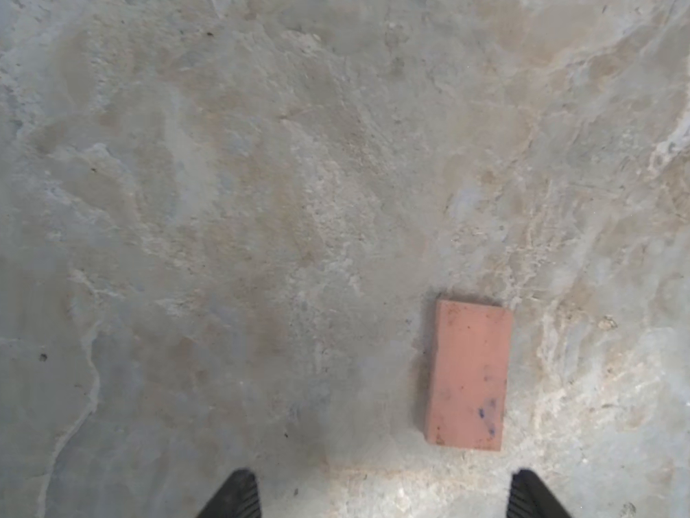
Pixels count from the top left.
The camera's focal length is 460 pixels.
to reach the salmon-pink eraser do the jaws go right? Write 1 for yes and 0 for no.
1

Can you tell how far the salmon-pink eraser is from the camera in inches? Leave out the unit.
6.0

